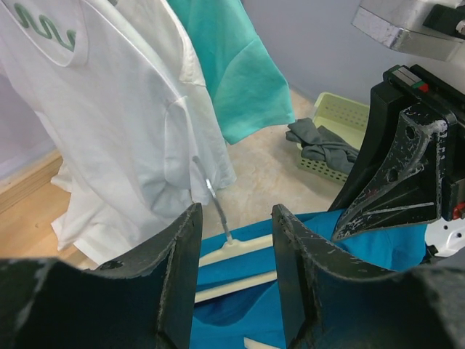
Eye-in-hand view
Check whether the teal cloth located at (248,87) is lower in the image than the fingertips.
No.
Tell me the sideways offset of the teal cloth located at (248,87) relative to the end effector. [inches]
Close to 0.5 in right.
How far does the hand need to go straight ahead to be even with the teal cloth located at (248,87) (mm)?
Close to 265 mm.
